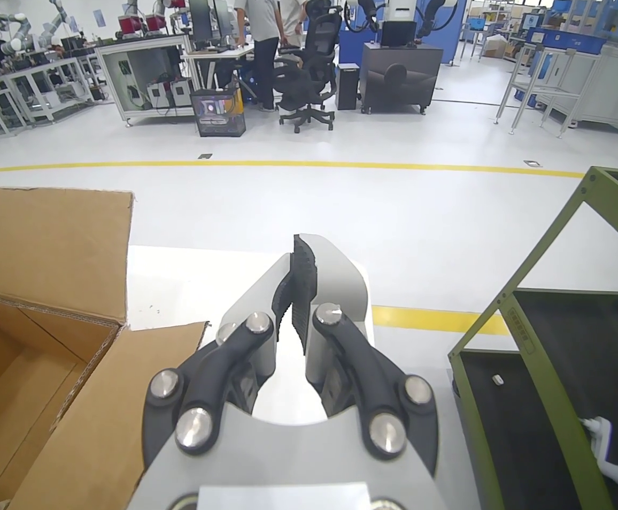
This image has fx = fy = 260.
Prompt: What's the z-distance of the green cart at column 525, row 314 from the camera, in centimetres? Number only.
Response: 58.4

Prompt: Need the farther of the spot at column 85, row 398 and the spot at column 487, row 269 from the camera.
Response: spot at column 487, row 269

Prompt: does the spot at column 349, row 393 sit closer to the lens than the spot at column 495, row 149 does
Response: yes

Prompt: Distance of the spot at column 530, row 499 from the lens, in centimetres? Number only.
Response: 57.2

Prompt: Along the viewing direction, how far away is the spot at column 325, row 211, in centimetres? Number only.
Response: 169.7

